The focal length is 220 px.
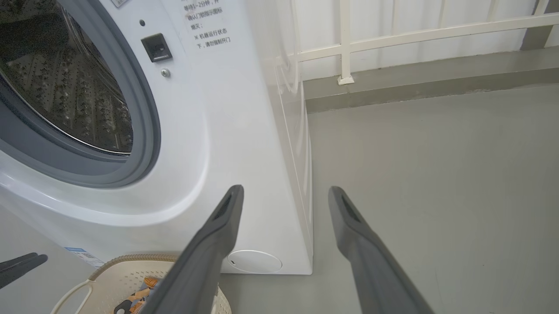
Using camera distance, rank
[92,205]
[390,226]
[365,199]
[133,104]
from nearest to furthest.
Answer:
1. [133,104]
2. [92,205]
3. [390,226]
4. [365,199]

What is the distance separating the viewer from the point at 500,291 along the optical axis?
34.0 cm

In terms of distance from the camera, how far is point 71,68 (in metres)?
0.477

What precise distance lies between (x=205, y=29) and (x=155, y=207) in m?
0.294

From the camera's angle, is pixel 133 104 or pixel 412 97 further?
pixel 412 97

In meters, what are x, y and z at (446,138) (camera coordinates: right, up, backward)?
(0.540, 0.057, -0.673)

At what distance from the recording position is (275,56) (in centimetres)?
21.0

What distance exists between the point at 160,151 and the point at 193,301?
0.257 meters

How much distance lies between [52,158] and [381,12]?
1.096m

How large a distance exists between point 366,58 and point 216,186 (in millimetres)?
1025

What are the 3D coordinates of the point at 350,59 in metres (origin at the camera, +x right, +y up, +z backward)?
(0.341, 0.460, -1.008)

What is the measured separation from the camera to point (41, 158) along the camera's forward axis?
0.315 metres

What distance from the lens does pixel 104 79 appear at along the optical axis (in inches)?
21.23

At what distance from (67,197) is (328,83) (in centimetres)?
98.0

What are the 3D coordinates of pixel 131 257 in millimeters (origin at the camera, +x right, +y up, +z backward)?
(-281, -195, -403)

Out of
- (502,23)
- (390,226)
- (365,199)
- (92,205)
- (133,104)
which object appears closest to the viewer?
(133,104)

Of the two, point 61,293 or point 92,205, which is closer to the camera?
point 92,205

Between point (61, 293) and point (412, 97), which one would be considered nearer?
point (61, 293)

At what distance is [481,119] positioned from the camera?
0.710 meters

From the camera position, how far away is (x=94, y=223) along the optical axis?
0.366 m

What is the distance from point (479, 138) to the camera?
639 millimetres

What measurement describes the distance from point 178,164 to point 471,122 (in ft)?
2.985

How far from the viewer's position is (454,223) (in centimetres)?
45.4
